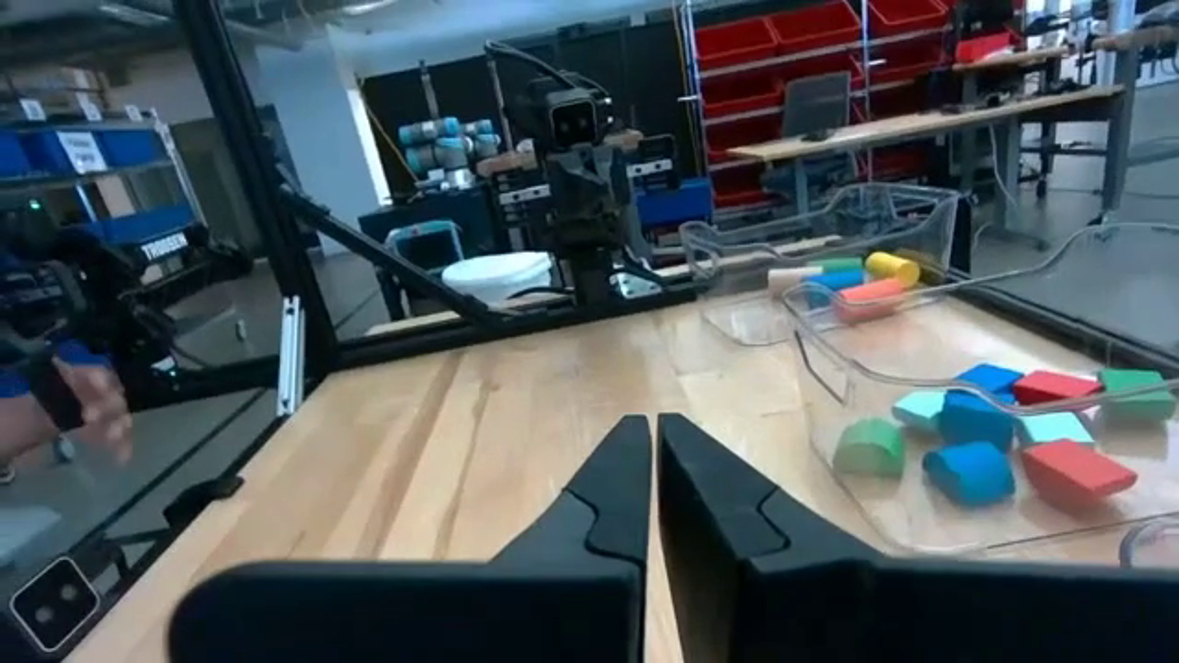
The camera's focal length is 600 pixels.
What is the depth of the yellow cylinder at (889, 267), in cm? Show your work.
Real size ≈ 5.7 cm
Opposite edges: (866, 260), (917, 276)
Apparent size = √((917 − 866)² + (276 − 260)²) = 53 px
Distance from the camera = focal length × real size ÷ apparent size = 600 × 5.7 ÷ 53 = 64.5 cm
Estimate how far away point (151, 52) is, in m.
4.147
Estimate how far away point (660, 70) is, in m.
3.645
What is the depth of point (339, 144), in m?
4.667
